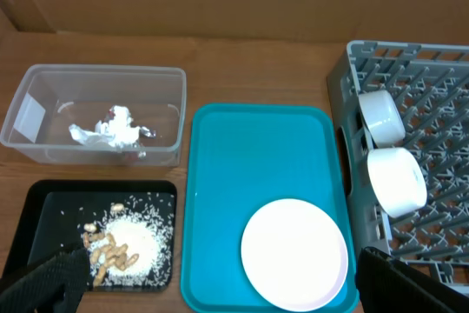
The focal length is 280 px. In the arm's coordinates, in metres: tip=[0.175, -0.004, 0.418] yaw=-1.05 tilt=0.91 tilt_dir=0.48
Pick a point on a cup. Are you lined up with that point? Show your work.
Cup: pixel (397, 179)
Where the gripper would land if it went straight down: (207, 287)
Offset right in the image ≈ 0.278 m
Offset up in the image ≈ 0.146 m
Image right, in the arm's axes = (cos(yaw), sin(yaw)) = (cos(-1.05), sin(-1.05)) = (0.498, -0.867)
Image up, in the arm's axes = (-sin(yaw), cos(yaw)) = (0.867, 0.498)
Move = offset right * image right + offset up * image up = 0.278 * (0.498, -0.867) + 0.146 * (0.867, 0.498) = (0.265, -0.168) m
Goal = tip + move = (0.175, -0.004) + (0.265, -0.168) = (0.440, -0.172) m
Length of the move = sqrt(0.265^2 + (-0.168)^2) = 0.314 m
Lined up (within 0.02 m)? 0.314 >= 0.02, so no
